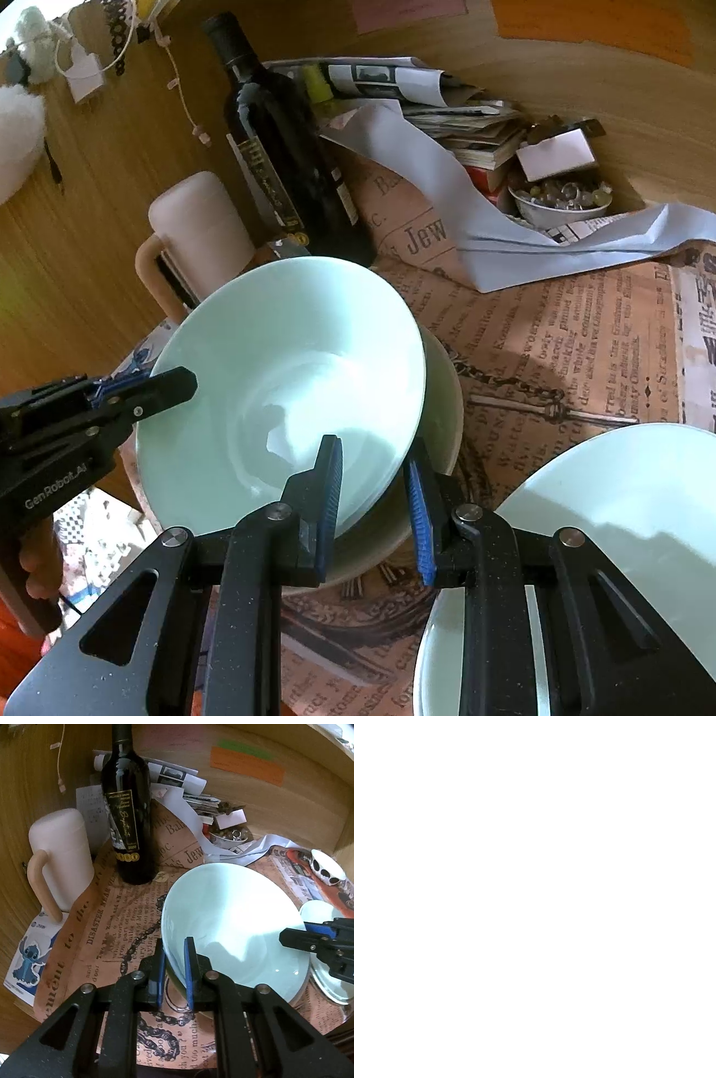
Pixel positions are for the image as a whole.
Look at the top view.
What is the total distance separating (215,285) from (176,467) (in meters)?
0.215

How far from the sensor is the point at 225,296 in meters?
0.184

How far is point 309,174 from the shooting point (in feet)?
0.845

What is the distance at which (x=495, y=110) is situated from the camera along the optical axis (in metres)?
0.217

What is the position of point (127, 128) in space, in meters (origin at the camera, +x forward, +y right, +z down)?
(0.227, -0.239, -0.237)

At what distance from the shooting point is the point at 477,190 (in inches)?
10.83

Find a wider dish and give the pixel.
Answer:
(442, 407)

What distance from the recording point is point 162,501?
13.7 centimetres

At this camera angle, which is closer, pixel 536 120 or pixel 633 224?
pixel 633 224

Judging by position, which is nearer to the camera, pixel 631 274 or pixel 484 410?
pixel 484 410

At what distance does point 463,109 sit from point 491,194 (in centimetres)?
8.9

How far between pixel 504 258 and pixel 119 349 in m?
0.409

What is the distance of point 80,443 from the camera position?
0.319 feet

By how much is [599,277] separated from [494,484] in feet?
0.655

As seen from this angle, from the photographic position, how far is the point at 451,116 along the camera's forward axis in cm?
23.6

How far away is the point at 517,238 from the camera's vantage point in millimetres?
268

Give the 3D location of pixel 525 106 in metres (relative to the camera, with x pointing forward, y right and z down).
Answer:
(0.261, 0.179, -0.277)

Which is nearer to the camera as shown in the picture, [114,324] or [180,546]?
[180,546]
